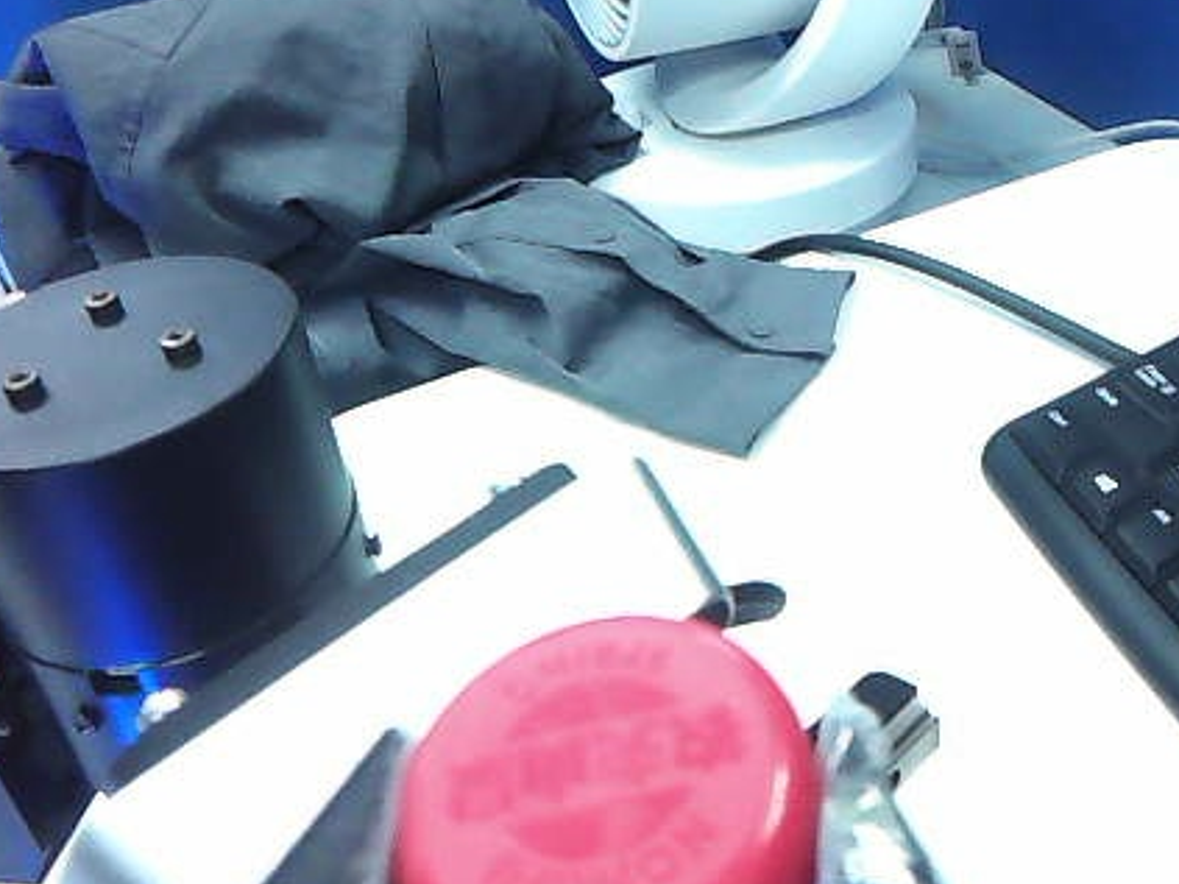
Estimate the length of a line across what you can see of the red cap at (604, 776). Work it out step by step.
Real size ~ 2.9 cm
Opposite edges: (399, 776), (823, 776)
Apparent size = 823 - 399 = 424 px
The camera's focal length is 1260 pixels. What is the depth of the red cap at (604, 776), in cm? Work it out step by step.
Depth = focal length * real size / apparent size = 1260 * 2.9 / 424 = 8.6 cm
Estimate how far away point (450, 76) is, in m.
0.54
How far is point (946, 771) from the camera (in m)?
0.34
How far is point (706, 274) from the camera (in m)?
0.52
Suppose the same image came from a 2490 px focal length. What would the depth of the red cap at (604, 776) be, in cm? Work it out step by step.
Depth = focal length * real size / apparent size = 2490 * 2.9 / 424 = 17.0 cm
